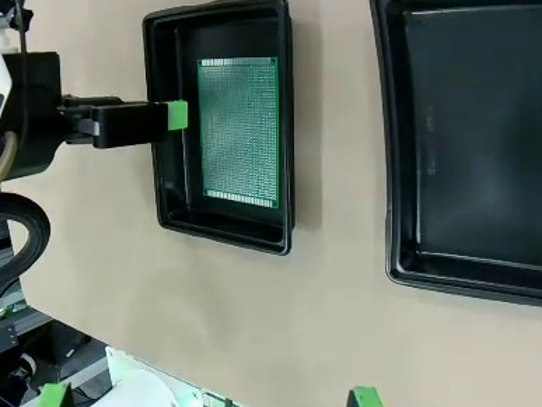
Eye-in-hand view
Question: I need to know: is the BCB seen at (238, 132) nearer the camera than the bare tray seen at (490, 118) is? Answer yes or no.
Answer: no

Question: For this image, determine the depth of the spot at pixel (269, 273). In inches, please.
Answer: 16.9 in

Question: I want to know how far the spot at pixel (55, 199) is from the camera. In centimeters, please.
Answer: 59.3 cm

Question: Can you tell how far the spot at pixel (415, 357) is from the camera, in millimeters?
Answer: 364 mm

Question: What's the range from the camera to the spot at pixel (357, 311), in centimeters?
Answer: 38.6 cm

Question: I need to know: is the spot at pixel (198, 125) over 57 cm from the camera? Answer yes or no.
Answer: no

